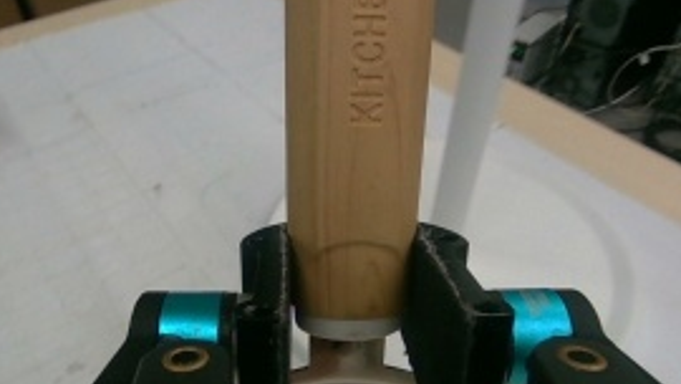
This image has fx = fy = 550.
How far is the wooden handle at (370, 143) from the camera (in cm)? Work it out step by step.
True size ~ 2.4 cm
Endpoints: (286, 143), (422, 143)
Size in pixels = 422 - 286 = 136 px
Distance = focal length * true size / size in pixels = 550 * 2.4 / 136 = 9.7 cm
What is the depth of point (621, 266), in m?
0.30
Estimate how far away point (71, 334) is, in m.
0.30
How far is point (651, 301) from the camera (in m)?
0.28
